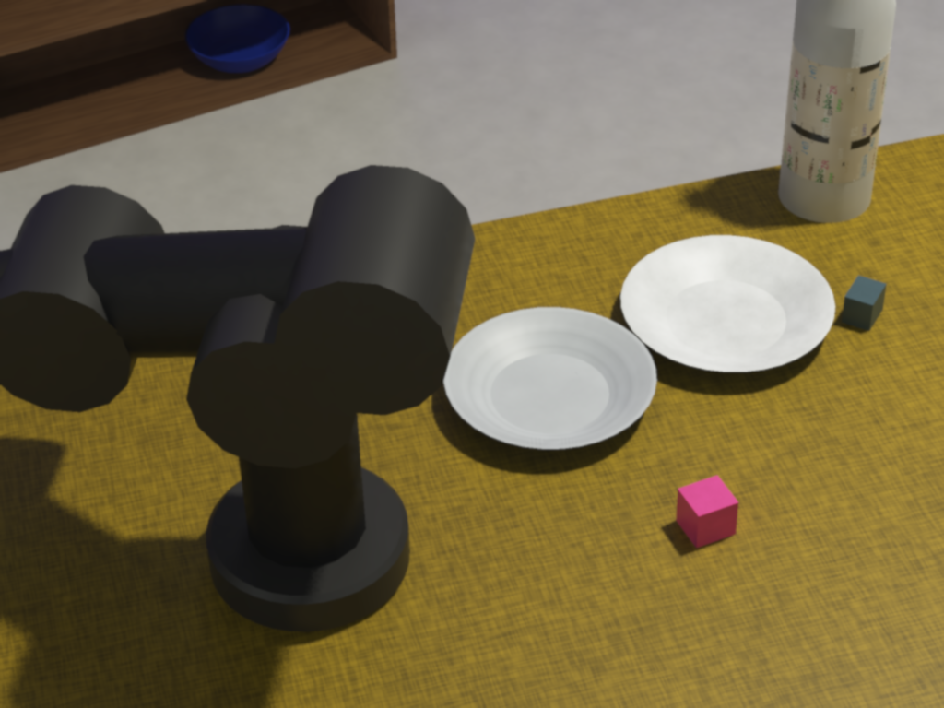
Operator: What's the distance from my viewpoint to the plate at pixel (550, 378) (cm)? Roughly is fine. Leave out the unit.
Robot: 159
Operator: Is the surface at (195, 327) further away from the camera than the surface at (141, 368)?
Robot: Nope
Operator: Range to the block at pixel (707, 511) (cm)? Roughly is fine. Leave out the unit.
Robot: 145
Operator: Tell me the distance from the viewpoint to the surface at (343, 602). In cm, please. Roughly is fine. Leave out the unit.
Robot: 140
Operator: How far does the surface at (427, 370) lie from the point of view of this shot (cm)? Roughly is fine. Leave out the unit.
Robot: 126
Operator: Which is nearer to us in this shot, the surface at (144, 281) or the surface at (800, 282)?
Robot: surface at (144, 281)
